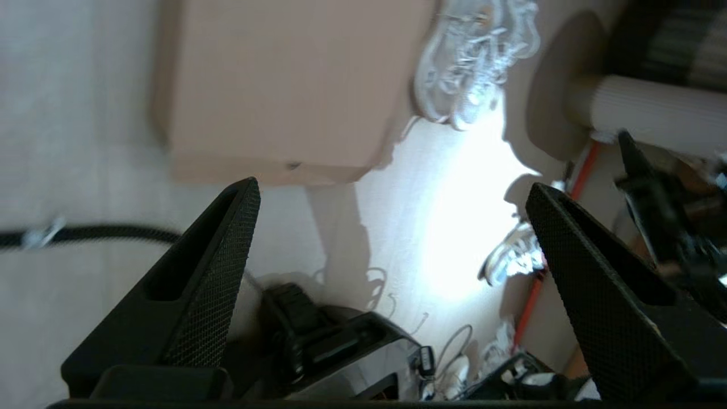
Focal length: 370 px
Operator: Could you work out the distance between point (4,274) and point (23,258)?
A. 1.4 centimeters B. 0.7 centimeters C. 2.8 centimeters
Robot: C
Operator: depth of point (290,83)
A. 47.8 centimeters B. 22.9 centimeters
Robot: A
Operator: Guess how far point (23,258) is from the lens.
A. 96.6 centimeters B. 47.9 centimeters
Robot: B
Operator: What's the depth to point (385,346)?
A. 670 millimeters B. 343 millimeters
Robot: A
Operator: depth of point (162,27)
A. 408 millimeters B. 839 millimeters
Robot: A
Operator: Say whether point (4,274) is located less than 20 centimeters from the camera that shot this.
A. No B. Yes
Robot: A
